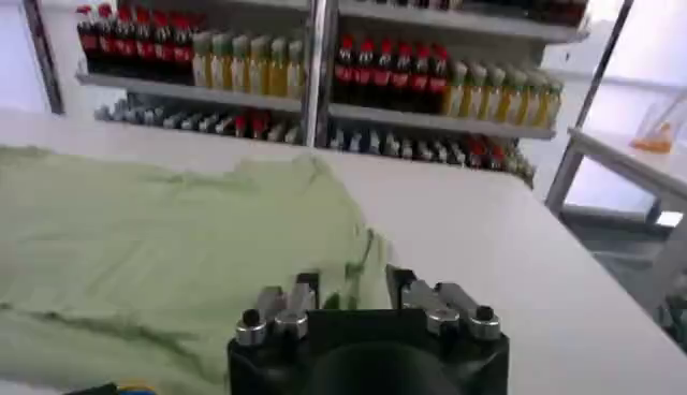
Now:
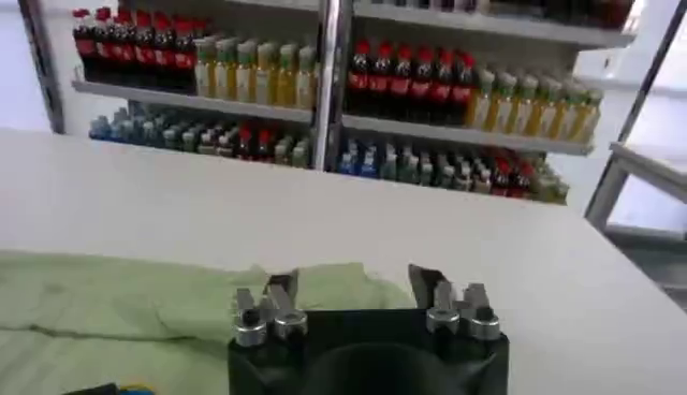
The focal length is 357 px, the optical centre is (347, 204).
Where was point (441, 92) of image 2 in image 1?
[419, 83]
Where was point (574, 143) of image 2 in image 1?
[539, 129]
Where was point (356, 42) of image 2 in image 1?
[341, 37]
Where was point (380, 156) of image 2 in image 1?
[365, 142]
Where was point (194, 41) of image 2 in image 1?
[191, 36]
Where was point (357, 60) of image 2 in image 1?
[343, 54]
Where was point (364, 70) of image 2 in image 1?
[349, 63]
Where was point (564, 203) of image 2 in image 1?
[531, 185]
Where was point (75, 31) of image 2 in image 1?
[79, 26]
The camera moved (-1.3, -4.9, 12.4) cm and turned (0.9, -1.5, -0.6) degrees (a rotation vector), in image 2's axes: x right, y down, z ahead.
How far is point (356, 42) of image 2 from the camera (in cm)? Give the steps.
In image 1: (341, 37)
Lens distortion: small
With the camera's turn undone = (341, 37) rotated by (-0.9, 1.5, 0.6) degrees = (352, 44)
Shift in x = 352 - 356 = -4 px, too small to triangulate
Estimated depth ≈ 119.2 cm
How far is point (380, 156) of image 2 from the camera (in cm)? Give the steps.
In image 1: (365, 142)
Lens distortion: small
With the camera's turn undone = (365, 142) rotated by (-0.9, 1.5, 0.6) degrees = (375, 148)
Shift in y = 148 - 156 = -8 px, too small to triangulate
Estimated depth ≈ 142.9 cm
